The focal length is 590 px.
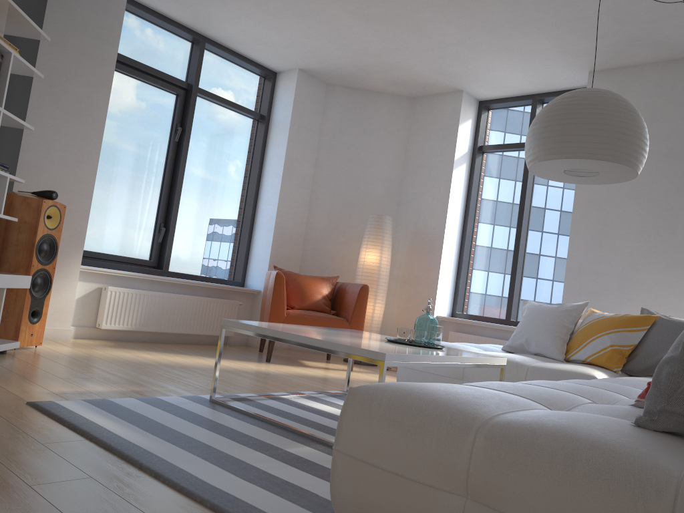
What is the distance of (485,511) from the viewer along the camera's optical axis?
4.29 ft

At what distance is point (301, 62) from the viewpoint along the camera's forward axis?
6160mm

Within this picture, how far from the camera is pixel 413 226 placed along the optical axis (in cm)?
645

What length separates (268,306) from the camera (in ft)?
17.0

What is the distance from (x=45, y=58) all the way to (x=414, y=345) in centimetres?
351

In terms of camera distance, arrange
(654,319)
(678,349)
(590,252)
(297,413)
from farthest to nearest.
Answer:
1. (590,252)
2. (654,319)
3. (297,413)
4. (678,349)

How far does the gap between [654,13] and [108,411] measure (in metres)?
4.44

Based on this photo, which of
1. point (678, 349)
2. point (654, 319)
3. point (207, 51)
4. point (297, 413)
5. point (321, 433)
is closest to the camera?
point (678, 349)

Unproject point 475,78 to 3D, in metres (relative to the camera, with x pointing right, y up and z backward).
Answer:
(1.34, 1.78, -5.93)

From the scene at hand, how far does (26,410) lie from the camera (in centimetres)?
244

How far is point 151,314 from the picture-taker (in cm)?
526

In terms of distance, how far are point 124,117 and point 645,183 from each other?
15.1 feet

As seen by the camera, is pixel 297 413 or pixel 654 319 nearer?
pixel 297 413

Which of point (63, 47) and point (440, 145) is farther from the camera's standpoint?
point (440, 145)

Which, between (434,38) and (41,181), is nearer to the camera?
(41,181)

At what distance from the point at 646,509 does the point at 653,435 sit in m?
0.27

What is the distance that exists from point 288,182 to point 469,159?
199cm

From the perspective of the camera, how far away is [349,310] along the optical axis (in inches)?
212

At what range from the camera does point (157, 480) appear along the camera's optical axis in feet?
6.04

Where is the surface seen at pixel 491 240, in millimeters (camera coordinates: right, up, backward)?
(1601, 168, -6325)

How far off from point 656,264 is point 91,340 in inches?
184

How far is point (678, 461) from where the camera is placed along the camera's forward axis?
117cm

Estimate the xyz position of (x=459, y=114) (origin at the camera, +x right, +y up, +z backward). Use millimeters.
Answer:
(1248, 1502, -6269)
